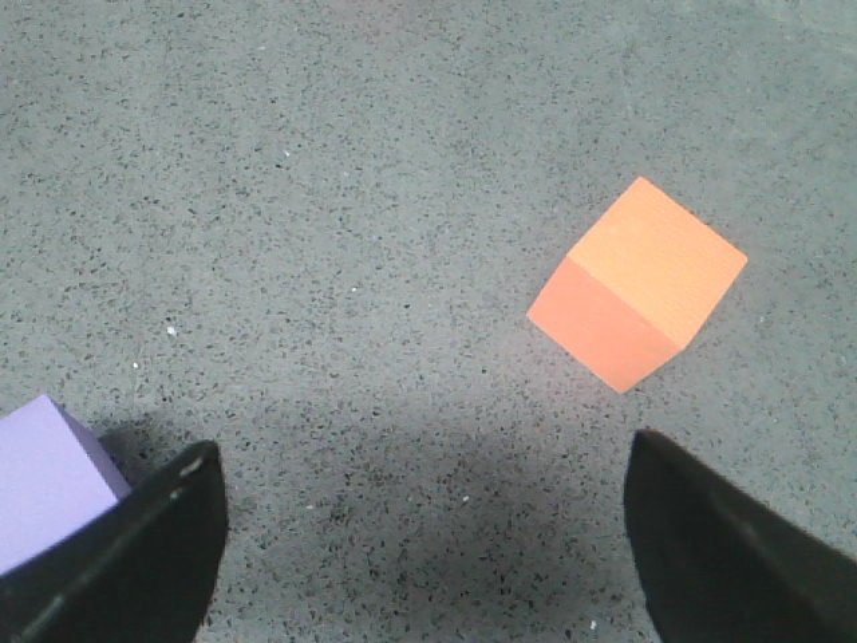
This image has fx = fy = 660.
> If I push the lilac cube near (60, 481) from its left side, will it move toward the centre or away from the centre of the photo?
toward the centre
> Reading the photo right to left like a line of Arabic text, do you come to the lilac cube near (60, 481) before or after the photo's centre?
after
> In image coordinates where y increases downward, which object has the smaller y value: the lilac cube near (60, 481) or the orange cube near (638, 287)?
the orange cube
